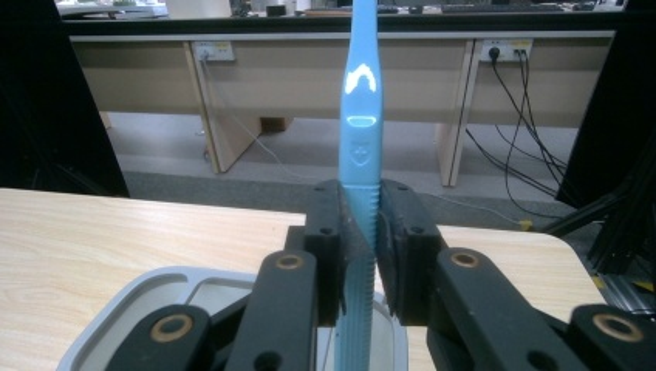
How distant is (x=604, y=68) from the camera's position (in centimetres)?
90.7

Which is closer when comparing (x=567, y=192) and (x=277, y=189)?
(x=567, y=192)

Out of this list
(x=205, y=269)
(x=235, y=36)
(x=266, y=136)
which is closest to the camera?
(x=205, y=269)

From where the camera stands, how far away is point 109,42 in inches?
60.30

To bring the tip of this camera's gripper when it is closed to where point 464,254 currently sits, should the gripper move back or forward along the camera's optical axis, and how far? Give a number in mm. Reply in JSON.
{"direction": "back", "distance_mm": 41}

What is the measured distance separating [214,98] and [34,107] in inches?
26.10

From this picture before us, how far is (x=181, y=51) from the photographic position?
1482 millimetres

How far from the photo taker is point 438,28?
0.927 metres

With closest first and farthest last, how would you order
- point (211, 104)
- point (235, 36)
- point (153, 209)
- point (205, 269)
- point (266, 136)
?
1. point (205, 269)
2. point (153, 209)
3. point (235, 36)
4. point (211, 104)
5. point (266, 136)

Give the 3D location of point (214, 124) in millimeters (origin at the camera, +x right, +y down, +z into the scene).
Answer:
(-567, -305, 1684)

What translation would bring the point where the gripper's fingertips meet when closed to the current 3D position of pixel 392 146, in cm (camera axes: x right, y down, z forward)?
(37.6, -23.9, 188.6)

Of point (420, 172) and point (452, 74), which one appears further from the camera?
point (420, 172)

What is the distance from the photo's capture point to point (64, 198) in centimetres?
47.8

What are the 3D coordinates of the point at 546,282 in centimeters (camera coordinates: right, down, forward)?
(20.3, 9.0, 30.9)

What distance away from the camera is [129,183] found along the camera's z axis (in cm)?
180.2

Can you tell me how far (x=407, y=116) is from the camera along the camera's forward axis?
4.727 ft

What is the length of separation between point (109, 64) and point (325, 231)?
1936 mm

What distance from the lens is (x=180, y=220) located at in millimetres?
421

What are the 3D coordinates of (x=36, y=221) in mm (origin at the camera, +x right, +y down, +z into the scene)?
(-377, 47, 432)

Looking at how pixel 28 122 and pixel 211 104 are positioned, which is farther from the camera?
pixel 211 104

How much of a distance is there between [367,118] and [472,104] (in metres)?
1.426

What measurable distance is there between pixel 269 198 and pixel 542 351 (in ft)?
5.246

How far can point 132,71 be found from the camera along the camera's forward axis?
1591 millimetres

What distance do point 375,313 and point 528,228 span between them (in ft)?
4.589

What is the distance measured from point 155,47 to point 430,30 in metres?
1.219

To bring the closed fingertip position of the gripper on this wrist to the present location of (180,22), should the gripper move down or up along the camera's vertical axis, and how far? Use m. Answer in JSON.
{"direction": "up", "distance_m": 0.577}

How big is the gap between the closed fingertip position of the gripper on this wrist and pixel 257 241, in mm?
286
